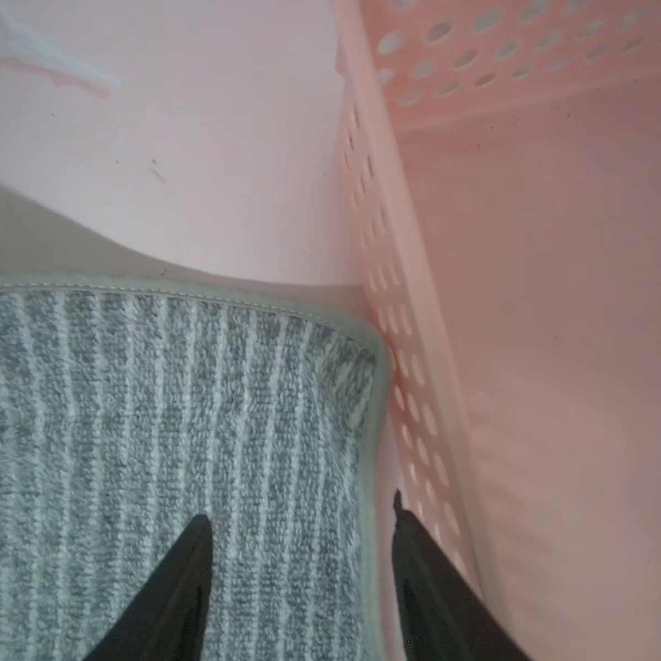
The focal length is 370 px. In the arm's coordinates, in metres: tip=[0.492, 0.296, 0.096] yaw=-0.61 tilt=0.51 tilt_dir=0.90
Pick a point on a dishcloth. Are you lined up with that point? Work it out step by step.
Dishcloth: pixel (63, 428)
Spot straight below the gripper: (296, 458)
Gap right in the picture ≈ -0.095 m
Gap up in the picture ≈ 0.014 m
Picture right, in the arm's axes = (cos(yaw), sin(yaw)) = (cos(-0.61), sin(-0.61)) = (0.820, -0.573)
Picture up, in the arm's axes = (-sin(yaw), cos(yaw)) = (0.573, 0.820)
Move = gap right · picture right + gap up · picture up = -0.095 · (0.820, -0.573) + 0.014 · (0.573, 0.820) = (-0.070, 0.066) m
Goal = tip + move = (0.492, 0.296) + (-0.070, 0.066) = (0.422, 0.362) m
Length of the move = √((-0.070)² + 0.066²) = 0.096 m
Lined up (within 0.02 m)? 0.096 ≥ 0.02, so no
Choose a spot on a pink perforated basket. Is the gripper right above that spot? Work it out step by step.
Pink perforated basket: pixel (578, 287)
Spot straight below the gripper: (296, 458)
Gap right in the picture ≈ 0.123 m
Gap up in the picture ≈ 0.072 m
Picture right, in the arm's axes = (cos(yaw), sin(yaw)) = (cos(-0.61), sin(-0.61)) = (0.820, -0.573)
Picture up, in the arm's axes = (-sin(yaw), cos(yaw)) = (0.573, 0.820)
Move = gap right · picture right + gap up · picture up = 0.123 · (0.820, -0.573) + 0.072 · (0.573, 0.820) = (0.142, -0.011) m
Goal = tip + move = (0.492, 0.296) + (0.142, -0.011) = (0.634, 0.285) m
Length of the move = √(0.142² + (-0.011)²) = 0.142 m
Lined up (within 0.02 m)? 0.142 ≥ 0.02, so no
